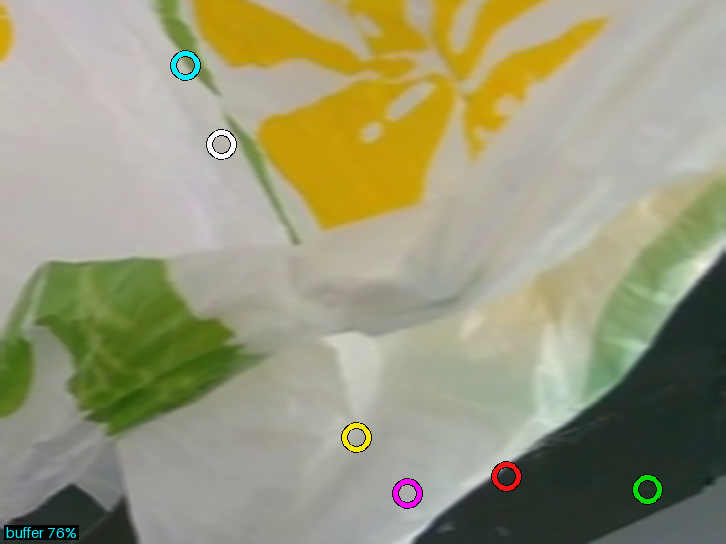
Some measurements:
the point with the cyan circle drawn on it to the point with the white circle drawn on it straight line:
2.1 centimeters
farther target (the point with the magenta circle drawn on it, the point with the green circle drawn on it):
the point with the green circle drawn on it
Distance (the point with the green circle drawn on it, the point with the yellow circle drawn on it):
36.9 centimeters
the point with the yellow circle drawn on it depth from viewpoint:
9.6 centimeters
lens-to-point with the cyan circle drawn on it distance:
22.9 centimeters
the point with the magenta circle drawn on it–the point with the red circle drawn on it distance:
29.0 centimeters
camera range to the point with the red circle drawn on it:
37.3 centimeters
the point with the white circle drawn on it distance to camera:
23.4 centimeters
